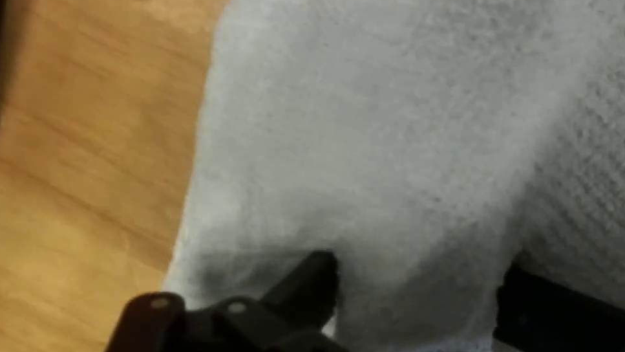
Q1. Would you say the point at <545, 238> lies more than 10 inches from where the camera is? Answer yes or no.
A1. no

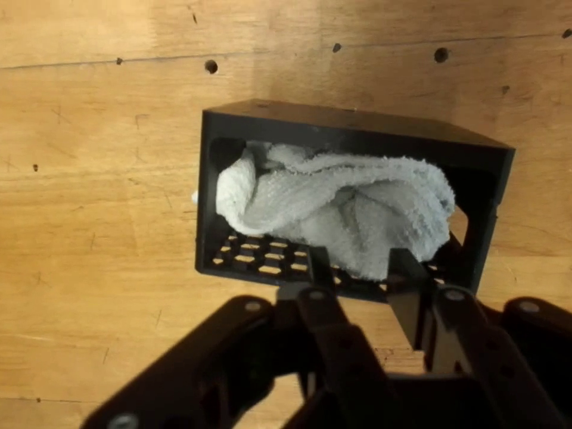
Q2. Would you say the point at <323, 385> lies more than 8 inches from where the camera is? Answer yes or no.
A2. no

